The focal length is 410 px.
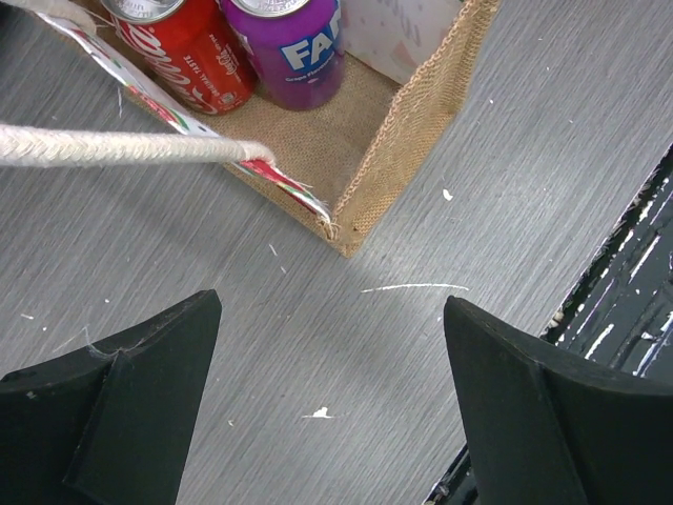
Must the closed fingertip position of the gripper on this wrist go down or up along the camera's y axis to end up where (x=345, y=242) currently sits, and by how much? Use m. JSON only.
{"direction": "up", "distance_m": 0.025}

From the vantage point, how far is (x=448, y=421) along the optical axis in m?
0.303

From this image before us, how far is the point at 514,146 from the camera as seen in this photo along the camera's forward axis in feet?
1.017

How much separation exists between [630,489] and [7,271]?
1.336 ft

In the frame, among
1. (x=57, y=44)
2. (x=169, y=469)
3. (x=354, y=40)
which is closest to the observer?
(x=169, y=469)

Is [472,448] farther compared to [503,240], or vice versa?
[503,240]

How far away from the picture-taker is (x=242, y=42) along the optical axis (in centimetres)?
23.6

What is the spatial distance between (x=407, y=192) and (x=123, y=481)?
0.873 feet

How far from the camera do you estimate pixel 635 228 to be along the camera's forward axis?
0.302 metres

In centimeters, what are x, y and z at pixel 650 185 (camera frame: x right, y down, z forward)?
(23.4, -5.1, 30.3)

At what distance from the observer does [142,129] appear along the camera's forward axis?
32.5 centimetres

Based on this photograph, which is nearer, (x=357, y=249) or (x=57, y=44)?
(x=357, y=249)

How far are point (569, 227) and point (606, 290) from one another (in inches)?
2.11

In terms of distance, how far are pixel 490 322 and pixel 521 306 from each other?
214 millimetres

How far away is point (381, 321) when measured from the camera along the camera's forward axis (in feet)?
1.014

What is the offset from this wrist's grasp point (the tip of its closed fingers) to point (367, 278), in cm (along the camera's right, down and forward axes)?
(2.6, 0.1, 16.2)

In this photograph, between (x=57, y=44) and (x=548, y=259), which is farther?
(x=57, y=44)

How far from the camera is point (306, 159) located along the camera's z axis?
0.316m

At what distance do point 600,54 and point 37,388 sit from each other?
390mm

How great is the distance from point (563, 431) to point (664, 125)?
336 mm

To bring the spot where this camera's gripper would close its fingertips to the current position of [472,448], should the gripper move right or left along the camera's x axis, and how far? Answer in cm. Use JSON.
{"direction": "right", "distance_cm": 4.1}

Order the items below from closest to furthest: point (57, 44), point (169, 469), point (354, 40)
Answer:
point (169, 469) < point (354, 40) < point (57, 44)

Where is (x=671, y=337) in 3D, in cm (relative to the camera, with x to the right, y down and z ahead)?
(24.4, 6.0, 29.6)

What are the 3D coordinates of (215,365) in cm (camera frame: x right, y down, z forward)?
(-9.3, 8.5, 31.4)

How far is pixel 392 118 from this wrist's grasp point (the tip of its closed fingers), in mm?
81

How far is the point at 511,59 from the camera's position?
313 millimetres

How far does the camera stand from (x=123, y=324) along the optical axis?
319 mm
